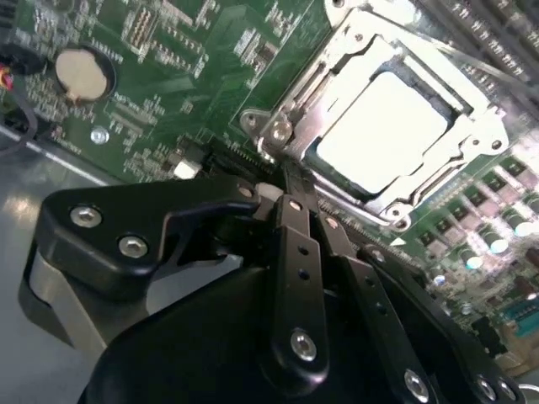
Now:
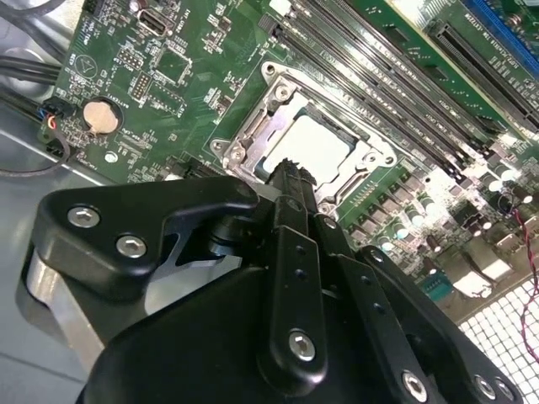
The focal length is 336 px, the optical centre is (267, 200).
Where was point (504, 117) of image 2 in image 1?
out of view
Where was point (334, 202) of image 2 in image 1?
[410, 202]
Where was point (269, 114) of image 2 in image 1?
[332, 71]
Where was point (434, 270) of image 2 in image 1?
[533, 295]
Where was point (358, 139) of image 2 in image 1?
[459, 112]
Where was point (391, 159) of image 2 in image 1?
[498, 143]
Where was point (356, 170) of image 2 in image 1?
[449, 158]
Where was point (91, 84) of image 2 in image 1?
[66, 24]
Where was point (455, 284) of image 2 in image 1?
out of view
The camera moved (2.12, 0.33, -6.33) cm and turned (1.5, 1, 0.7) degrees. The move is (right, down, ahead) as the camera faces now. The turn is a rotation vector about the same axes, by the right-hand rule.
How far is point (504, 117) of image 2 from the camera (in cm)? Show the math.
Same point in image 1: out of view, so can't triangulate
Estimated depth: about 16.7 cm
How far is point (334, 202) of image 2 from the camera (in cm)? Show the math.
Same point in image 1: (410, 202)
Lens distortion: small
Without the rotation = (410, 202) rotated by (-1.5, -1, -0.7) degrees = (403, 209)
Shift in x = 403 - 334 = 69 px
Pixels from centre = 403 - 267 = 136 px
Depth = (focal length * move right - pixels from centre * move ahead) / shift = (336 * 2.12 - 136 * (-6.33)) / 69 = (712.32 - (-860.88)) / 69 = 1573.2 / 69 = 22.8 cm
